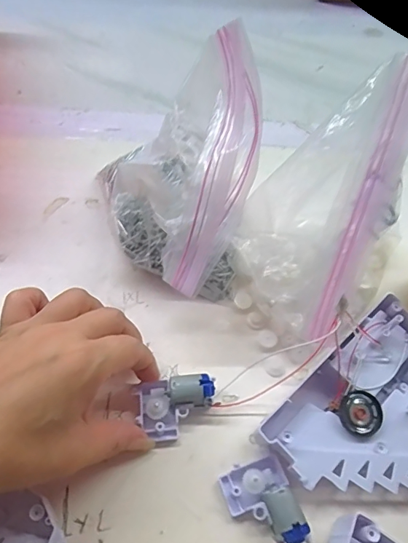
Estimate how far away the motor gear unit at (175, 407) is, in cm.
26.7
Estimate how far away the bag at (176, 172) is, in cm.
28.1
